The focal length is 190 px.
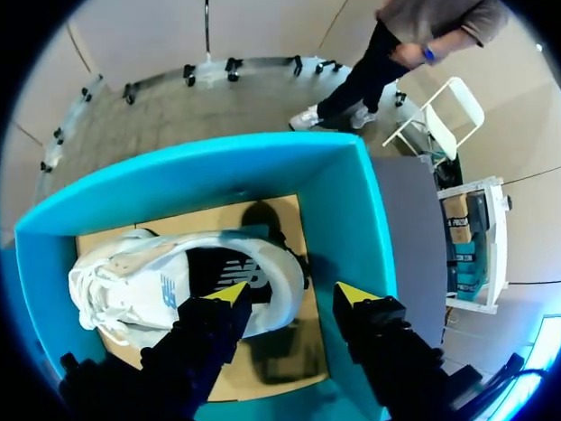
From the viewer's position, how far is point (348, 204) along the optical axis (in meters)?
0.123

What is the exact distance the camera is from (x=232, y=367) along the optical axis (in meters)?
0.183

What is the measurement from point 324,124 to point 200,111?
835 mm

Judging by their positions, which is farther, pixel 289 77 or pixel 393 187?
pixel 289 77

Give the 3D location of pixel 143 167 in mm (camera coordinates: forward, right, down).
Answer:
(78, -71, -22)

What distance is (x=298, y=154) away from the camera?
0.110m

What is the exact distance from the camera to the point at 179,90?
102.4 centimetres

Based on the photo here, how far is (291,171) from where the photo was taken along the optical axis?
14.1cm

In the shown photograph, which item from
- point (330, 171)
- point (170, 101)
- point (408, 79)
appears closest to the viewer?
point (330, 171)

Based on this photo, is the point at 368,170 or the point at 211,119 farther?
the point at 211,119

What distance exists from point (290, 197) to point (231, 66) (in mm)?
1319

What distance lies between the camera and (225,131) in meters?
1.050

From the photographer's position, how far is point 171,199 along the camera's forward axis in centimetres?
14.1

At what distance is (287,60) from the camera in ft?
4.050

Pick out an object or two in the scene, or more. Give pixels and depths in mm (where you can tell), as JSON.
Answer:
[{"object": "shoe", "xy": [155, 273]}, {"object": "shoebox", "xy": [218, 173], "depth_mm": 114}]

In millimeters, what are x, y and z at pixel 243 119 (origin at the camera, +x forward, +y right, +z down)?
(1083, -235, -568)

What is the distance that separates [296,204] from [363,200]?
12.8cm

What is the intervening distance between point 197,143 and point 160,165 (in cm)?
2.3
